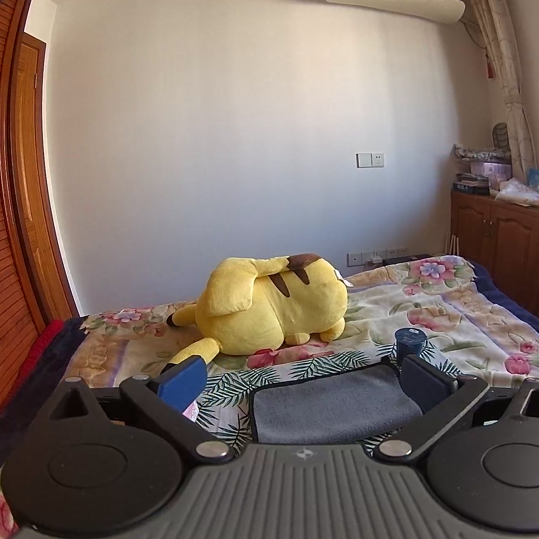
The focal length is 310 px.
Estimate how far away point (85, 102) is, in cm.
118.5
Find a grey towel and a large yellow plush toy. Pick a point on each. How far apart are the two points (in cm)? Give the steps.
Grey towel: at (350, 406), depth ≈ 52.1 cm
Large yellow plush toy: at (253, 305), depth ≈ 71.4 cm
Gap across the image ≈ 26.3 cm
Depth gap = 71.4 - 52.1 = 19.3 cm
Distance = √(gap across the image² + depth gap²) = √(26.3² + 19.3²) = 32.6 cm
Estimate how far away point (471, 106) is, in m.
1.621
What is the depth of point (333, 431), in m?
0.464
